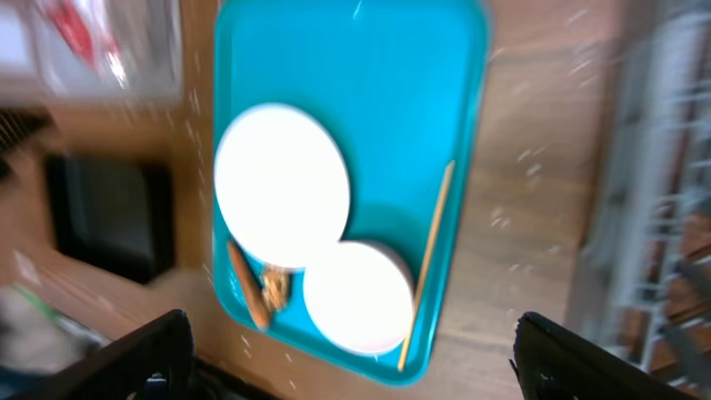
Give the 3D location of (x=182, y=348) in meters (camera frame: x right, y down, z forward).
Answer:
(-0.043, 0.038, 0.091)

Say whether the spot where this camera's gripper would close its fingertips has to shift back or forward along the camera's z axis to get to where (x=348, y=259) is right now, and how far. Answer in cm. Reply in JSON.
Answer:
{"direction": "forward", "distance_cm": 26.3}

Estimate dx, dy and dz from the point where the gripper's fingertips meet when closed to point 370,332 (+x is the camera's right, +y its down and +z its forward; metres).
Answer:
(0.019, 0.104, 0.276)

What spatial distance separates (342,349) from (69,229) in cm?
55.3

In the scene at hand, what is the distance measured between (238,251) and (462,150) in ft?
1.013

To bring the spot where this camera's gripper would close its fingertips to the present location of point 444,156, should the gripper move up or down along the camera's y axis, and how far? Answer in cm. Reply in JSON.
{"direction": "up", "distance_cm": 7.5}

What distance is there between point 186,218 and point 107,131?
0.659 ft

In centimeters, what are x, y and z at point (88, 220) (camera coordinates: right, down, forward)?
(-46.2, 3.9, 62.5)

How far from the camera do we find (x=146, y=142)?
52.8 cm

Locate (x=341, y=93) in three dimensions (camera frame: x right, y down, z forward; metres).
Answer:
(-0.011, -0.109, 0.374)

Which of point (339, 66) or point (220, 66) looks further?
point (220, 66)

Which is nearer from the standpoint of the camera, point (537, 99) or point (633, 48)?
point (633, 48)

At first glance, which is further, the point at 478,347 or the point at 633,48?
the point at 478,347

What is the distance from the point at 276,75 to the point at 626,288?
369mm

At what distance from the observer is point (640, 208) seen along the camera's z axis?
0.213 m

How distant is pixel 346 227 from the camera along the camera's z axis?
15.90 inches

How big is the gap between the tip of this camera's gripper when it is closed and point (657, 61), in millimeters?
242

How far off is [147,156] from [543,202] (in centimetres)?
52.5

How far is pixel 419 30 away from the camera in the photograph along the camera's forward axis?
0.329 metres

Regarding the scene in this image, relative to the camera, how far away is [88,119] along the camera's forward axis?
57.7 centimetres

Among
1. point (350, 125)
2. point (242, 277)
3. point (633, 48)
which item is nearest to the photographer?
point (633, 48)

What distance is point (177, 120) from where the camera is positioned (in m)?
0.491

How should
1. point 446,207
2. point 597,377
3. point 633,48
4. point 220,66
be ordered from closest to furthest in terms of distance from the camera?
point 597,377 < point 633,48 < point 446,207 < point 220,66

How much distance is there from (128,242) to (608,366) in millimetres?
669

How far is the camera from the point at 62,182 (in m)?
0.625

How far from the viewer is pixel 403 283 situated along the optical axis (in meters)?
0.338

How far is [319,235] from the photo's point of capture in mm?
413
